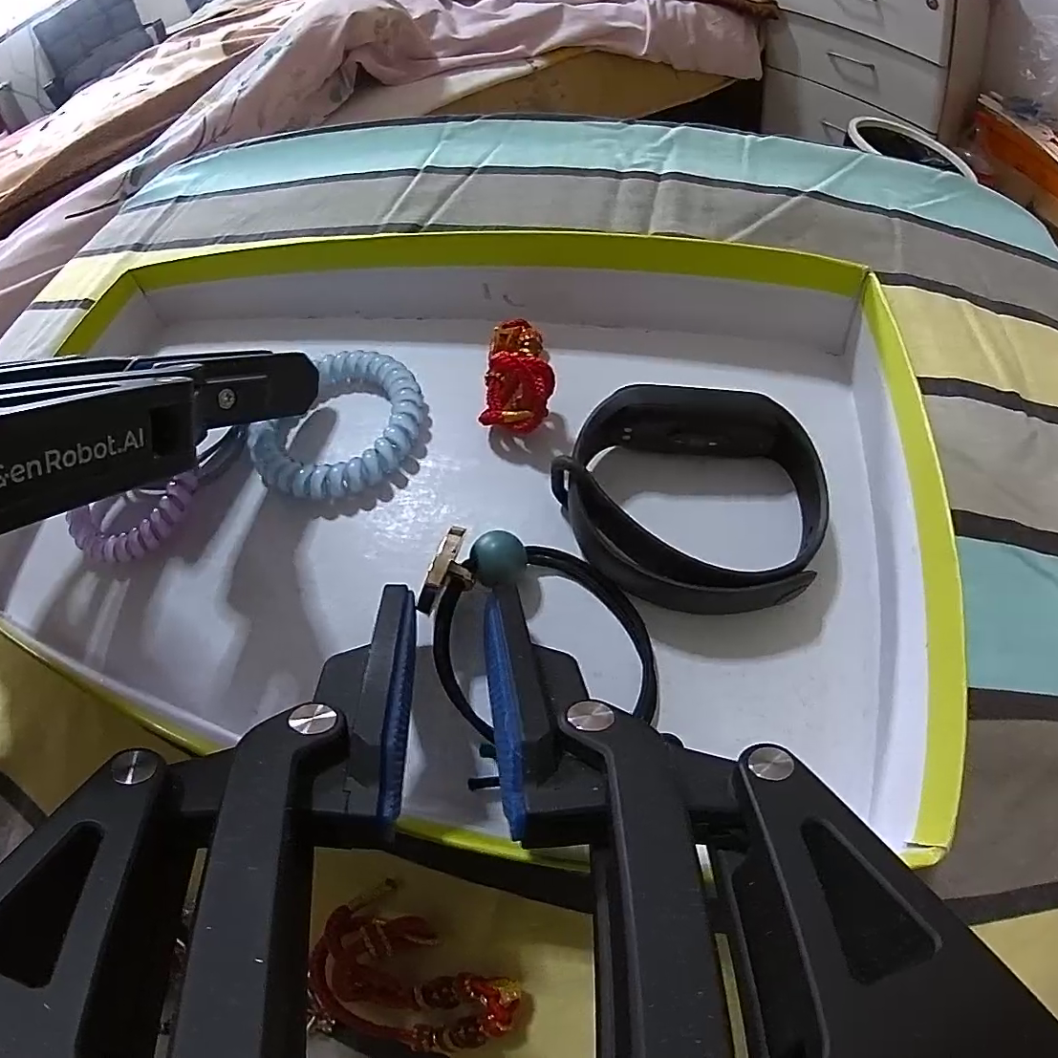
For a person standing where the camera is and facing the same way, which hand, right or left, is farther from the tray at (207, 636)?
A: right
B: left
A
A card covers exactly one half of the image, right or left. Which half must it be if the part of the tray at (207, 636) is hidden?
A: right
B: left
B
Sorting the red charm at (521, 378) and the teal bead at (499, 555) by pixel row counted from the top, smallest first, which ends up first in the list: the teal bead at (499, 555) or the red charm?
A: the teal bead
B: the red charm
B
After rotating the image 180 degrees, would the teal bead at (499, 555) be shown lower than the red charm?
A: no
B: yes
A
